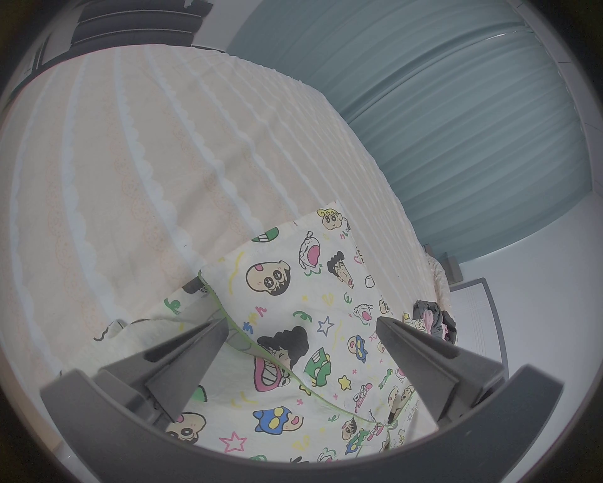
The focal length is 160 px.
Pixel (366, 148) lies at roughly 45 inches from the camera.
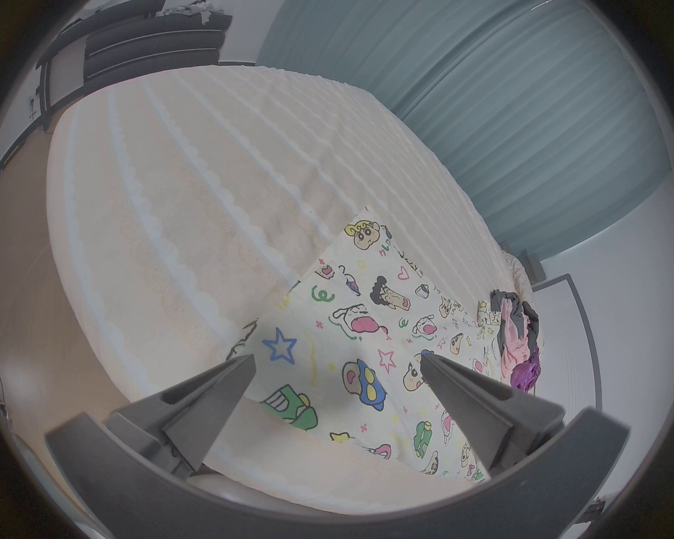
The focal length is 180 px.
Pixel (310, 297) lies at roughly 7 inches from the camera.
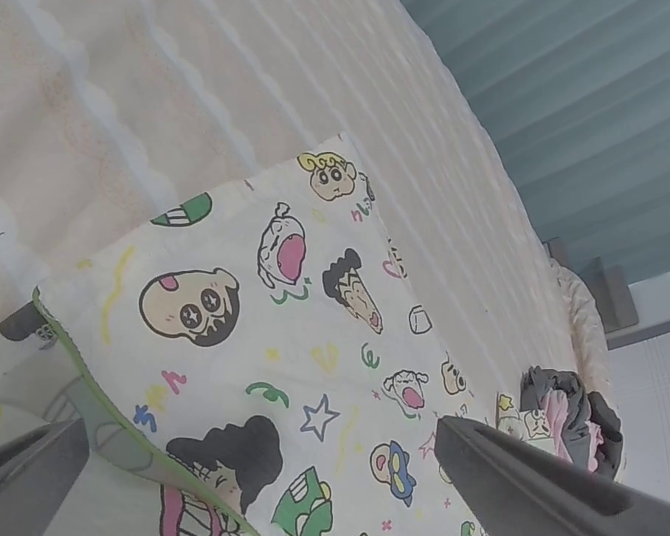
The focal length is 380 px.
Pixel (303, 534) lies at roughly 7 inches from the camera.
